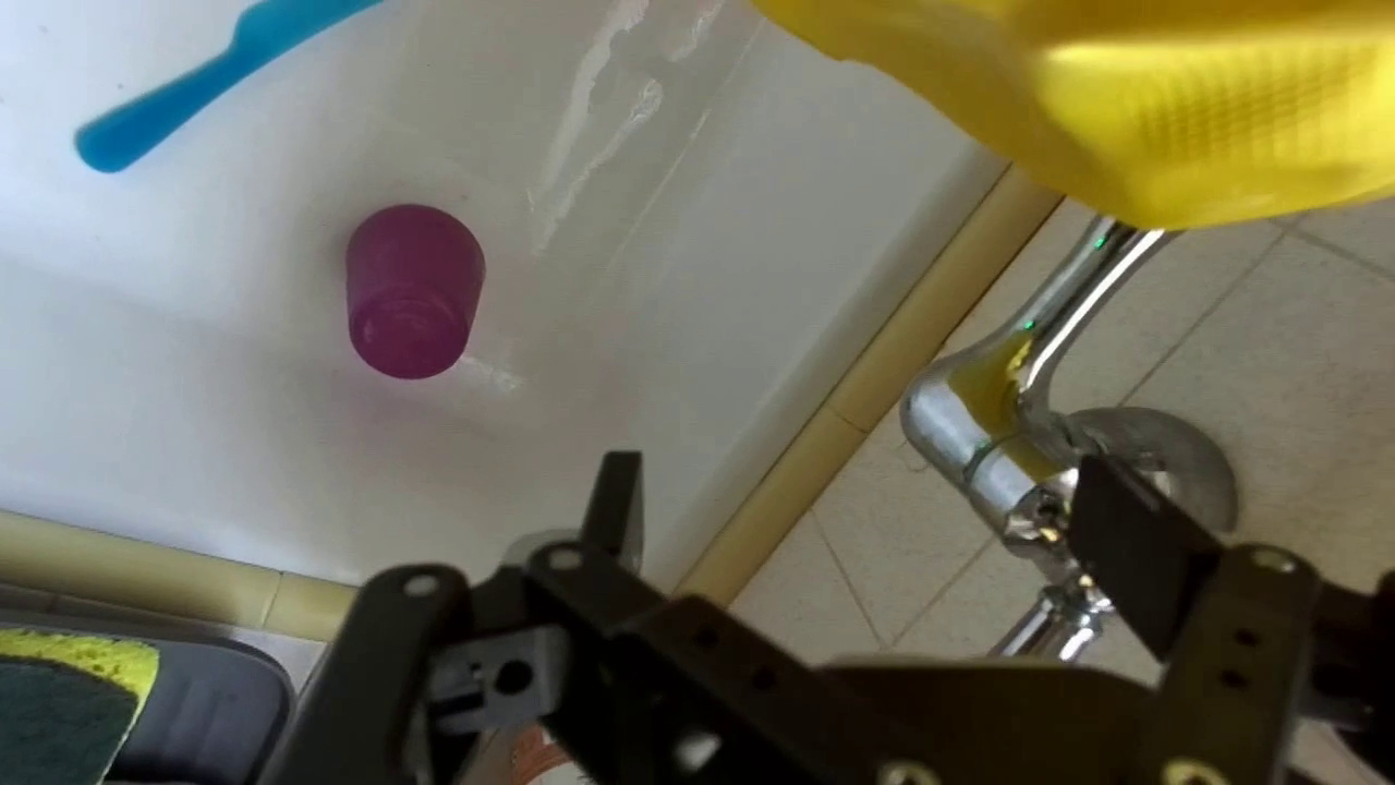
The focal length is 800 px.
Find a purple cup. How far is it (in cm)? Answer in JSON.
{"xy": [414, 260], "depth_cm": 42.0}
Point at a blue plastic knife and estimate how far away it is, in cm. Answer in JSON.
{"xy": [191, 88], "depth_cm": 39.7}
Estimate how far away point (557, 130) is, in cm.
45.2
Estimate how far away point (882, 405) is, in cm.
39.8
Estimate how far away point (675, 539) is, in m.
0.443
